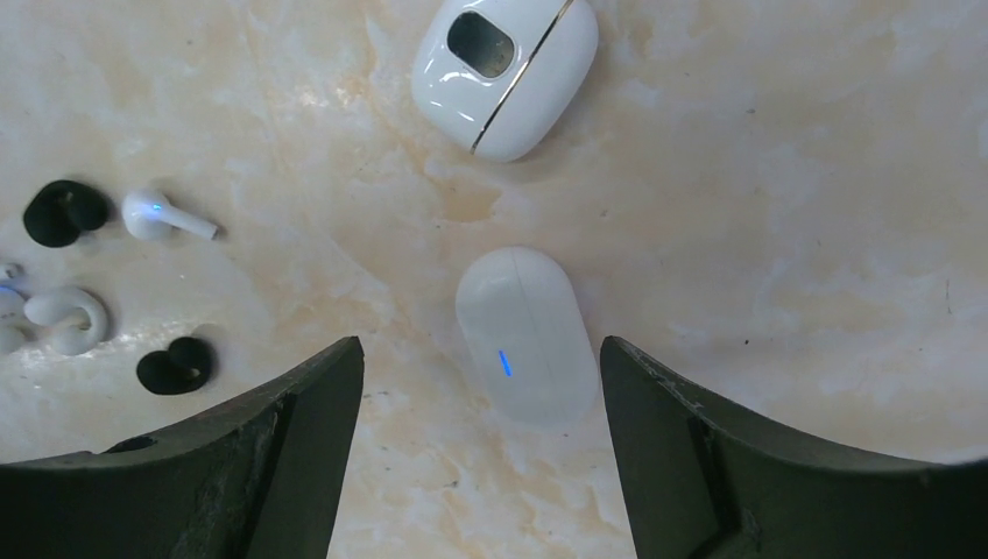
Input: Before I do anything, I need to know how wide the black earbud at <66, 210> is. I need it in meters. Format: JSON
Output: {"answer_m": 0.027}
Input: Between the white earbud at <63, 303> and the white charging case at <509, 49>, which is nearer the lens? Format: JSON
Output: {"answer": "white charging case"}
